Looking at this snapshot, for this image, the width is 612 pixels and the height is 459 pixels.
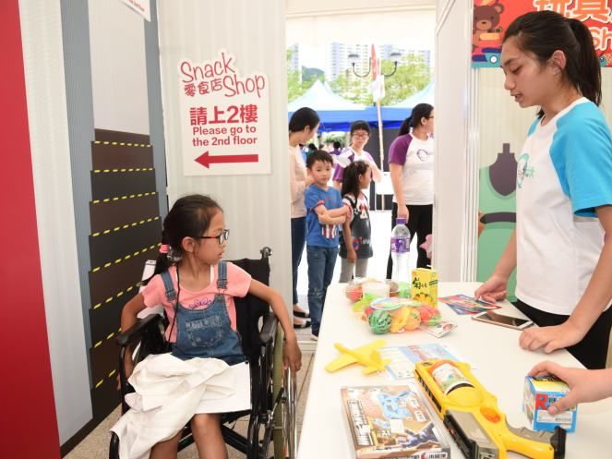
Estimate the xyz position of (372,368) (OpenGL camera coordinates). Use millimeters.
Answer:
(148, -308, -1037)

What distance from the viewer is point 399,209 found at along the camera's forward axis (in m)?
3.72

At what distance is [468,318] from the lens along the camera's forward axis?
4.46 feet

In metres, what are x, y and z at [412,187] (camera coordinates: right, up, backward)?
(0.85, 0.33, -3.74)

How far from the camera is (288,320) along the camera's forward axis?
174 cm

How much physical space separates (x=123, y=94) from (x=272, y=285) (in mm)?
1399

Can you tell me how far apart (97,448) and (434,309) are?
164 centimetres

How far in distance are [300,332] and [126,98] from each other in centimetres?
198

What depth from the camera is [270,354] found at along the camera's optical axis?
1568mm

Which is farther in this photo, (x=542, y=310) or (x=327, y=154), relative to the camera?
(x=327, y=154)

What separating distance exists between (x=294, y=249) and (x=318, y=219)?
1.60ft

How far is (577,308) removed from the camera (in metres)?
1.06

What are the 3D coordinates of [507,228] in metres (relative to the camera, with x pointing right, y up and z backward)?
(1.10, 0.01, -2.54)

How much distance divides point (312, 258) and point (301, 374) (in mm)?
773

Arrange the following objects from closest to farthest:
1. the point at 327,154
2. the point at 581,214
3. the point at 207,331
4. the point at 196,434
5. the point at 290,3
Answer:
1. the point at 581,214
2. the point at 196,434
3. the point at 207,331
4. the point at 327,154
5. the point at 290,3

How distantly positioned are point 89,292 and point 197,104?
50.3 inches

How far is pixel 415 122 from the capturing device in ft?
12.1

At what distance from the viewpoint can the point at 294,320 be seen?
3.48 meters

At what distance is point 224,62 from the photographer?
276 centimetres

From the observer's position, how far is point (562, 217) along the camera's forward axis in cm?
115

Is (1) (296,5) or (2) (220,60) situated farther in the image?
(1) (296,5)

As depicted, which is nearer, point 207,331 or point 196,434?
point 196,434

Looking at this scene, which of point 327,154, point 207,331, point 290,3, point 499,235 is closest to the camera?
point 207,331
